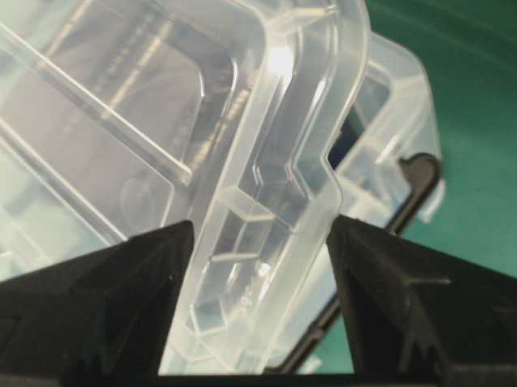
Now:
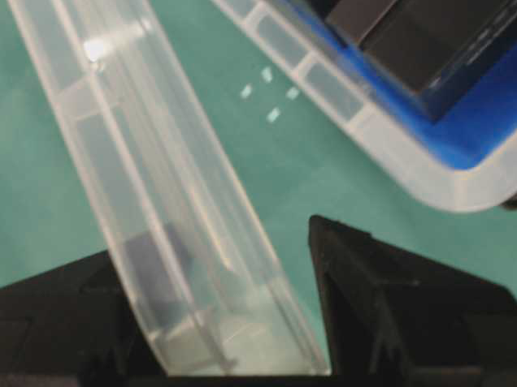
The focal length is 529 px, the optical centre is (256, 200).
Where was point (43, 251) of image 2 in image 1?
out of view
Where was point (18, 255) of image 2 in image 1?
out of view
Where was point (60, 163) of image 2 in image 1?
out of view
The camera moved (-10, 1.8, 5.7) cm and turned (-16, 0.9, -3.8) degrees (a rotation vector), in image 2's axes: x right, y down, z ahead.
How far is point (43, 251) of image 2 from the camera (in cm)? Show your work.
In image 1: out of view, so can't triangulate
Estimated depth ≈ 47.0 cm
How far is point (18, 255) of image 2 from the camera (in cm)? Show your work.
In image 1: out of view, so can't triangulate
Estimated depth ≈ 48.3 cm
